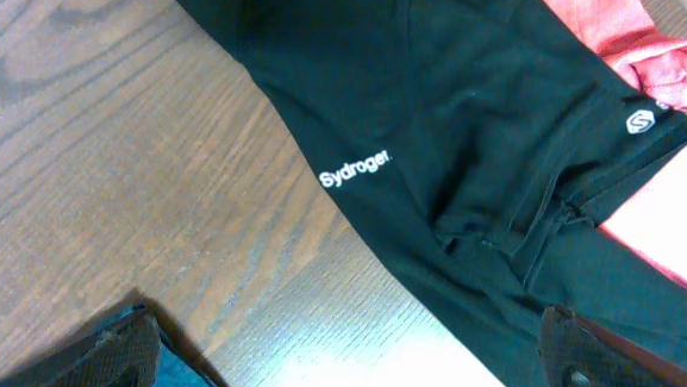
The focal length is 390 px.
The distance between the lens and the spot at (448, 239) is 0.296 meters.
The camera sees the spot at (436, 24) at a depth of 0.294 meters.
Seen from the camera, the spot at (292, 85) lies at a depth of 0.302 meters.
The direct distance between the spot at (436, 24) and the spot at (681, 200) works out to 0.239 meters.
